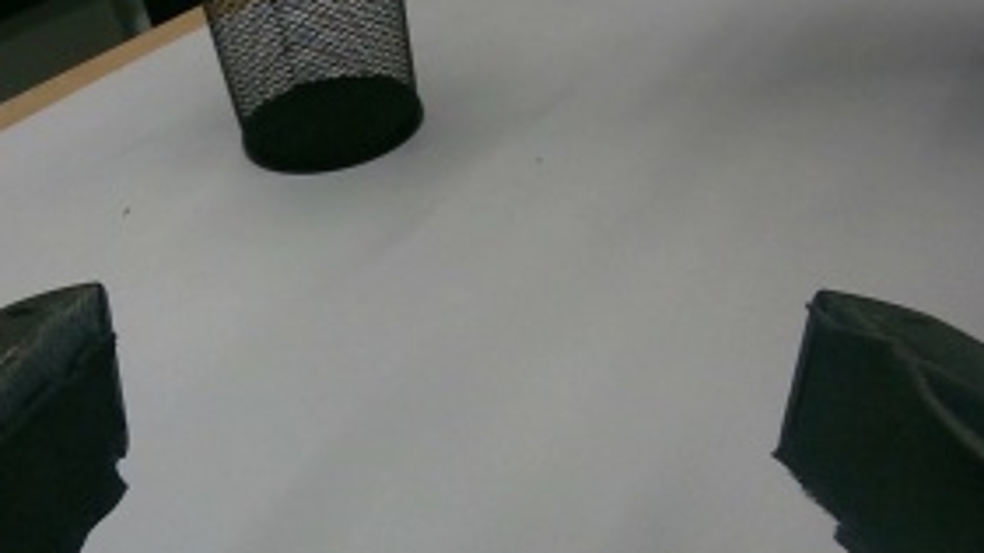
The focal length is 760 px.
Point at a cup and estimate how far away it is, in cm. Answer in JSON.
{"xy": [327, 54], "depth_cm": 29.5}
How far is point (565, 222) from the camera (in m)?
0.27
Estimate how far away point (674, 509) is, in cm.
17.9
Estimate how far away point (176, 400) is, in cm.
23.2
